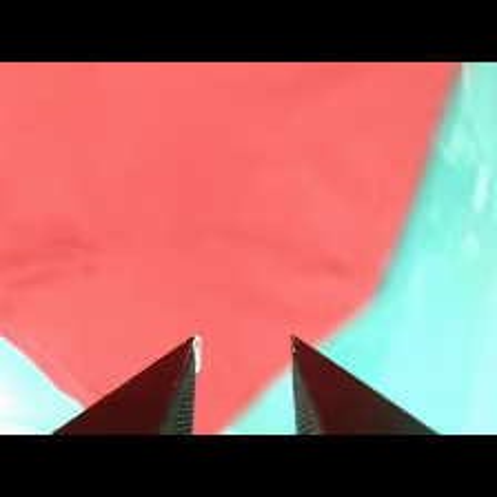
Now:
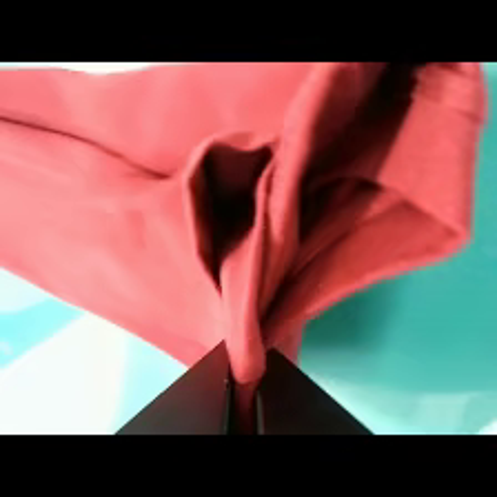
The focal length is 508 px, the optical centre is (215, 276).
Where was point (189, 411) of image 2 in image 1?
on the gripper
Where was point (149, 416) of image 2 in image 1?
on the gripper
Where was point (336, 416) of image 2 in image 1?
on the gripper
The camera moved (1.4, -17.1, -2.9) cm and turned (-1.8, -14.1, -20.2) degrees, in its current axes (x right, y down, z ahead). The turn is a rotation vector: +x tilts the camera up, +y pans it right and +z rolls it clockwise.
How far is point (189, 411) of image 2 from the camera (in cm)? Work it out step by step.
Same point in image 1: it moves with the camera, so can't triangulate
Depth by eye ≈ 11.2 cm
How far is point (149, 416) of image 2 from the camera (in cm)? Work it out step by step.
Same point in image 1: it moves with the camera, so can't triangulate
Depth by eye ≈ 11.1 cm
